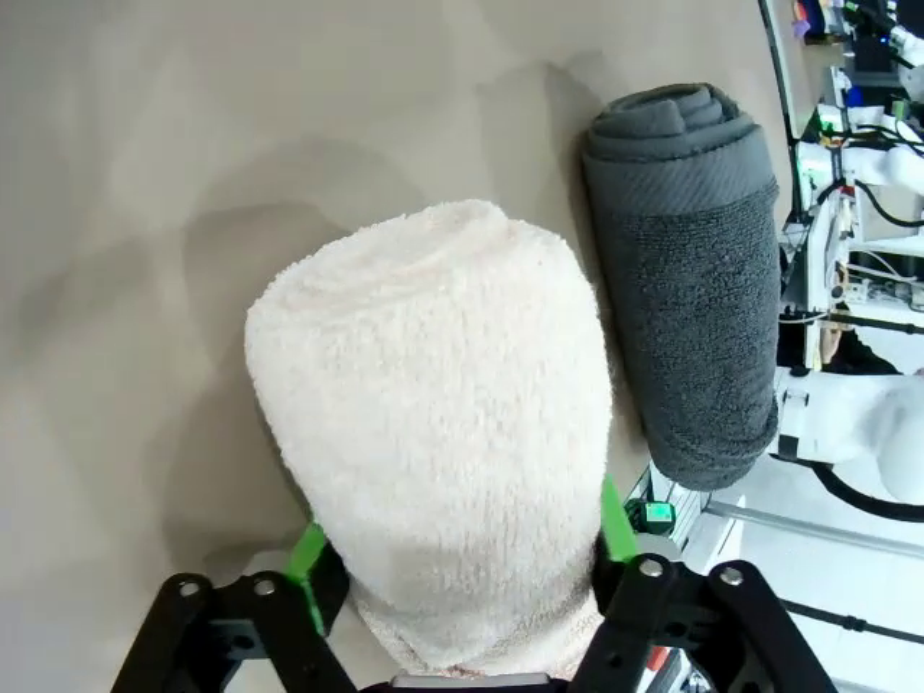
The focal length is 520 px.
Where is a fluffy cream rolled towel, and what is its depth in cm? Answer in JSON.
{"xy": [449, 406], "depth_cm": 9.3}
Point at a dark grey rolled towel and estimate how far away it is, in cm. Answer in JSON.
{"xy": [686, 289], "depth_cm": 19.2}
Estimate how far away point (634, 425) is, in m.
0.27
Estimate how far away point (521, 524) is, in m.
0.10
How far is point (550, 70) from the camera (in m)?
0.19
